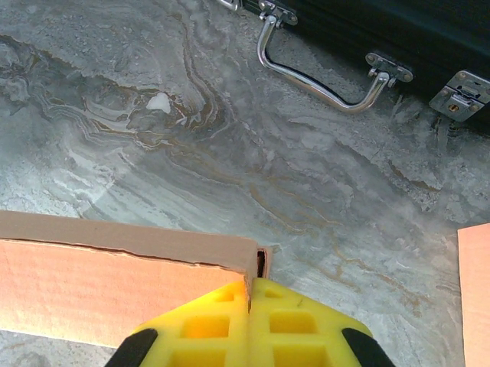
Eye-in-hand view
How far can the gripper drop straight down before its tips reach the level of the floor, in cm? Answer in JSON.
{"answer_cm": 11.7}
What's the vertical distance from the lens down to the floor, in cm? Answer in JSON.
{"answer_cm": 21.6}
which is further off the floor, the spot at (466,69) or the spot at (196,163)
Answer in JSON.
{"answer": "spot at (466,69)"}
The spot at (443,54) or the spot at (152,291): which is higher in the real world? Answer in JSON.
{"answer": "spot at (152,291)"}
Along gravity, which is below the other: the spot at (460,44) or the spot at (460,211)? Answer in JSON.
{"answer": "spot at (460,211)"}
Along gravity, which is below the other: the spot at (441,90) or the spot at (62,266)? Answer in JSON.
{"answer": "spot at (441,90)"}
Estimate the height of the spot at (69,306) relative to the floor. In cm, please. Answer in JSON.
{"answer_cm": 10.6}
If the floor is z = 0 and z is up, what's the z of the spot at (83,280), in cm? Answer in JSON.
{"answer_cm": 11.1}
